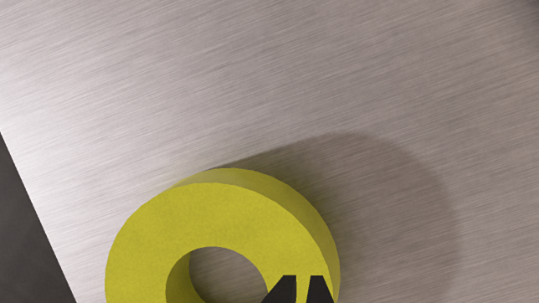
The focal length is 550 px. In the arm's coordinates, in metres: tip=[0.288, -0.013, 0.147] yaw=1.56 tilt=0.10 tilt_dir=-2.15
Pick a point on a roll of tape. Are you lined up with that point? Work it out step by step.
Roll of tape: pixel (210, 218)
Going straight down, the gripper lands at: (331, 212)
Offset right in the picture ≈ -0.033 m
Offset up in the picture ≈ 0.003 m
Picture right, in the arm's axes = (cos(yaw), sin(yaw)) = (cos(1.56), sin(1.56)) = (0.011, 1.000)
Picture up, in the arm's axes = (-sin(yaw), cos(yaw)) = (-1.000, 0.011)
Move = offset right · picture right + offset up · picture up = -0.033 · (0.011, 1.000) + 0.003 · (-1.000, 0.011) = (-0.003, -0.033) m
Goal = tip + move = (0.288, -0.013) + (-0.003, -0.033) = (0.285, -0.046) m
Distance to move = √((-0.003)² + (-0.033)²) = 0.033 m
Lined up (within 0.02 m)? 0.033 ≥ 0.02, so no
